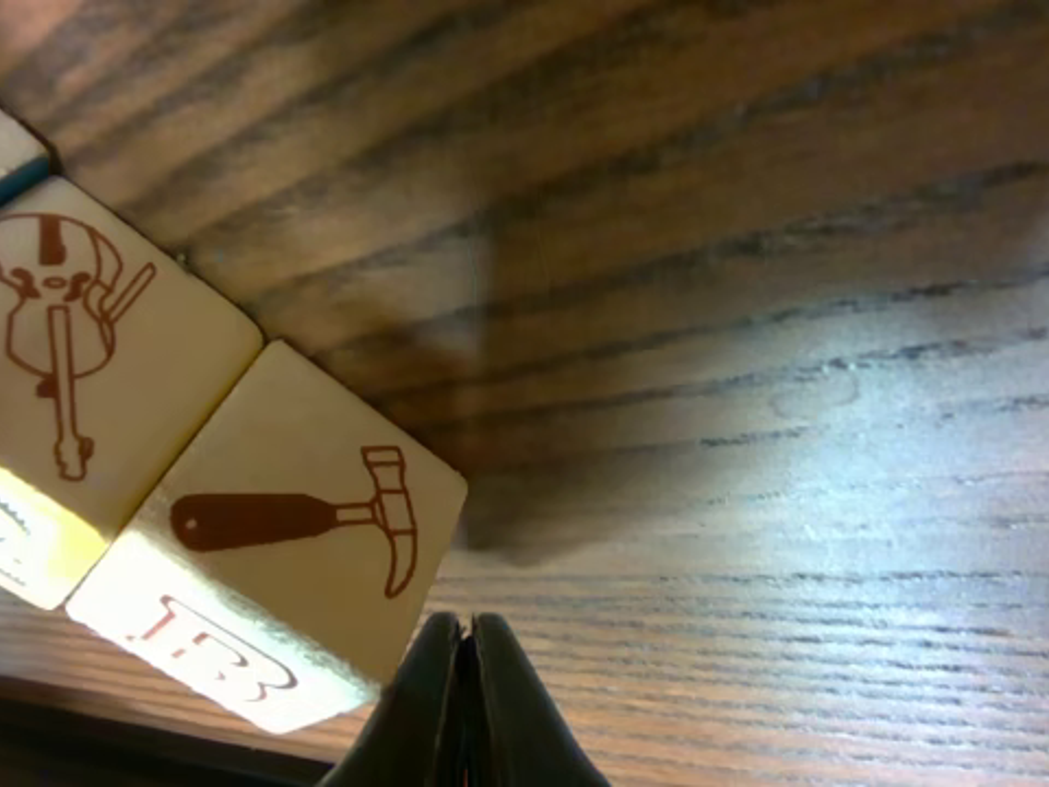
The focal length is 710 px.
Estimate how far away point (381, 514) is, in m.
0.082
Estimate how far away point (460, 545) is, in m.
0.104
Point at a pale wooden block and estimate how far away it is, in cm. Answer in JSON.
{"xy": [261, 580], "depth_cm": 7.2}
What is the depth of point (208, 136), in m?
0.069
